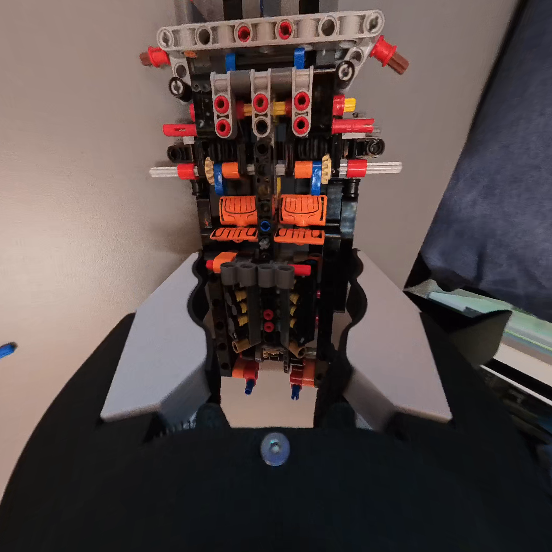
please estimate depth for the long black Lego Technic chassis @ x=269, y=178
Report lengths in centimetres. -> 11.0
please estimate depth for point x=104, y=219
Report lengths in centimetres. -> 13.2
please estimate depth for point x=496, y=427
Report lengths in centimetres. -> 5.6
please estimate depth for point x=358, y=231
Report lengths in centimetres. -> 22.2
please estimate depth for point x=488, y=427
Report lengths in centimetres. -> 5.6
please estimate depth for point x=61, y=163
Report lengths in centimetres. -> 11.7
